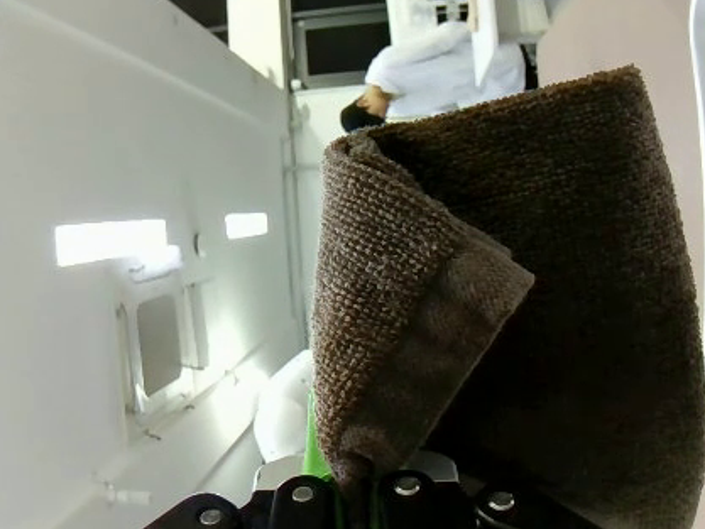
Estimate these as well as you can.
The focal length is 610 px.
(1) Which one is farther, camera-wise: the spot at <191, 448> or the folded cloth seen at <535, 306>?
Solution: Depth comparison of the spot at <191, 448> and the folded cloth seen at <535, 306>: the farther is the spot at <191, 448>.
(2) Not the pixel distance, the real one: how far is the spot at <24, 484> from the folded cloth seen at <535, 306>? Roughly is fine.
Solution: Going straight from the spot at <24, 484> to the folded cloth seen at <535, 306> covers 2.5 m.
(3) I want to know how far the spot at <149, 66> is from the camera. Roughly is fine.
Solution: The spot at <149, 66> appears at a camera distance of 3.4 m.
(4) Hey, which is nearer the camera, the spot at <93, 107> or the spot at <252, 16>?
Solution: Between the spot at <252, 16> and the spot at <93, 107>, the nearer to the camera turns out to be the spot at <93, 107>.
(5) Looking at this photo, what's the depth of the spot at <24, 484>? Roughly is fine.
Solution: The camera sees the spot at <24, 484> at a depth of 2.0 m.
(6) Which one is more in the foreground, the spot at <136, 362> or the spot at <281, 88>?
Solution: From the camera's viewpoint, the closer of the spot at <136, 362> and the spot at <281, 88> is the spot at <136, 362>.
